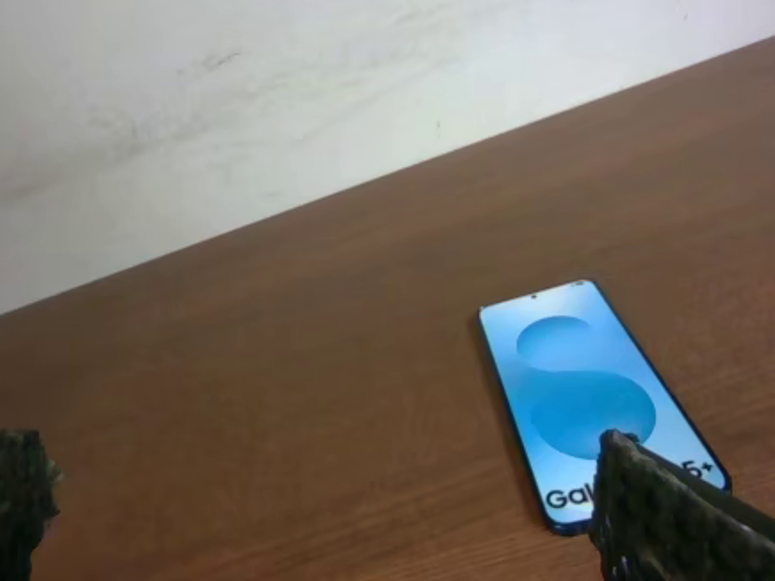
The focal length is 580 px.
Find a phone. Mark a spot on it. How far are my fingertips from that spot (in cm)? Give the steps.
Where the fingertips would meet: pixel (327, 466), depth ≈ 9.5 cm
Phone: pixel (583, 385), depth ≈ 29.8 cm
Ahead = object depth − fingertip depth = 29.8 − 9.5 = 20.3 cm
Right of the fingertips ≈ 13.0 cm
Down from the fingertips ≈ 3.0 cm
Distance = √(ahead² + right² + down²) = √(20.3² + 13.0² + 3.0²) = 24.3 cm
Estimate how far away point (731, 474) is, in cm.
24.0
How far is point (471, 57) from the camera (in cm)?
57.7
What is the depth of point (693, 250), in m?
0.36
